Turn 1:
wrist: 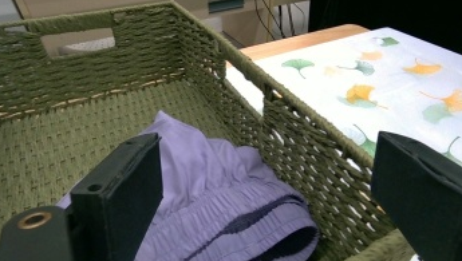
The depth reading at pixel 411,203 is 7.6 cm.
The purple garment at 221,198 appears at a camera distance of 22.0 cm.
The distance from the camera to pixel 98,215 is 6.5 cm.
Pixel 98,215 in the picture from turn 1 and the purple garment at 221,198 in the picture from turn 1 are 16.1 cm apart.
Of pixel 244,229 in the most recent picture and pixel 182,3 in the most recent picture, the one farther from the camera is pixel 182,3 in the most recent picture.
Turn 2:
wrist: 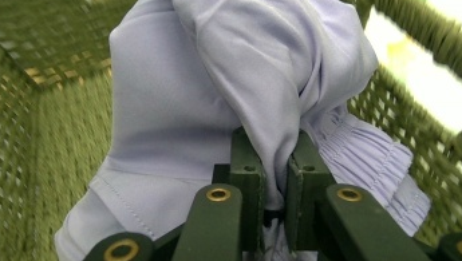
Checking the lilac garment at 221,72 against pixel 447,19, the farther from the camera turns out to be pixel 447,19.
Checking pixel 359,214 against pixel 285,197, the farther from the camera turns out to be pixel 285,197.
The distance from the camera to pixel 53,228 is 20.9 cm.
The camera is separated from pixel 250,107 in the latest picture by 8.9 cm.
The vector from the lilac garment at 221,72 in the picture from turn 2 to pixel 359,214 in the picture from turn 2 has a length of 5.5 cm.
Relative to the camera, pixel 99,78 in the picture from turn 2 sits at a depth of 29.6 cm.
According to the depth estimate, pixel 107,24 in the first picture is 36.4 cm from the camera.
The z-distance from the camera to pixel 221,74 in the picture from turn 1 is 31.4 cm.
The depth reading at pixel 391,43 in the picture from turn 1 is 55.8 cm.
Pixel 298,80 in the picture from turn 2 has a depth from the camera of 9.9 cm.
